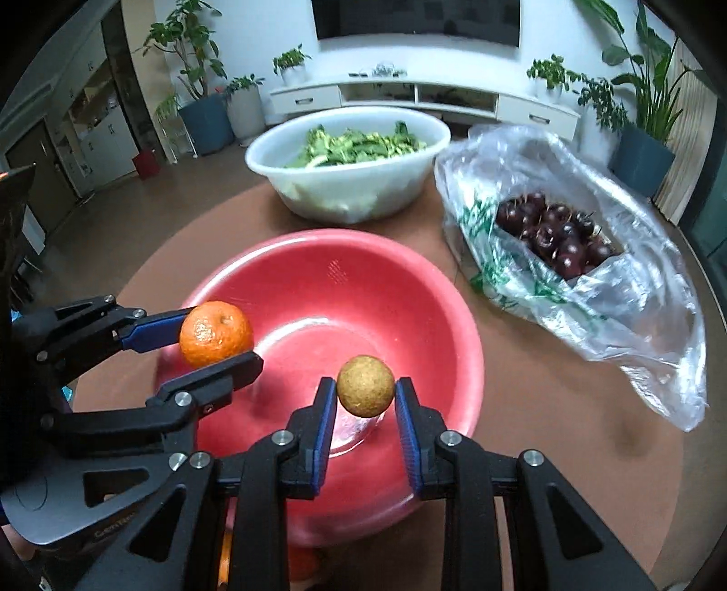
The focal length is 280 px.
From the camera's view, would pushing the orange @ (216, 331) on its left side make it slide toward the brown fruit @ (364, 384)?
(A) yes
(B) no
(A)
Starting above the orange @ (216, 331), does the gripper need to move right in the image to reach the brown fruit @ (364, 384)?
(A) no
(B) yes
(B)
